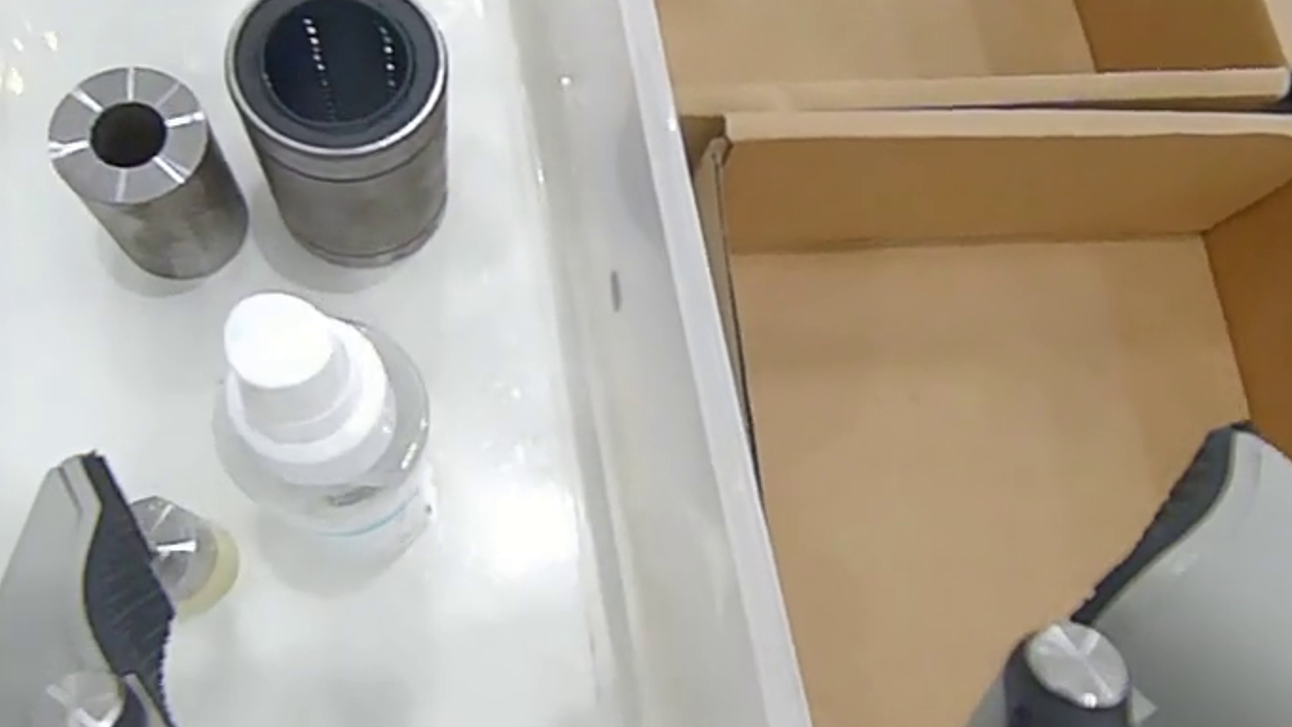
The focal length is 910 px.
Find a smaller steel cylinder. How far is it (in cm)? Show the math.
Position in the image: (145, 181)
Opposite edges: (82, 80), (229, 262)
Apparent size = sqrt((229 - 82)^2 + (262 - 80)^2) = 234 px
Actual size: about 5.9 cm
Depth = focal length * actual size / apparent size = 910 * 5.9 / 234 = 22.9 cm
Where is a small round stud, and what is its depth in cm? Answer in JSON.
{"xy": [188, 560], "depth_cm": 21.2}
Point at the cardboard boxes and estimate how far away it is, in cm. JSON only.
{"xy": [955, 323], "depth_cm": 29.8}
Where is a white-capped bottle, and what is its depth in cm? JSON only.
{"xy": [317, 437], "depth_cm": 14.4}
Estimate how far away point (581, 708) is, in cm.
25.6
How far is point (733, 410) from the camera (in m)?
0.179
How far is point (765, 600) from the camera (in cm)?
17.1
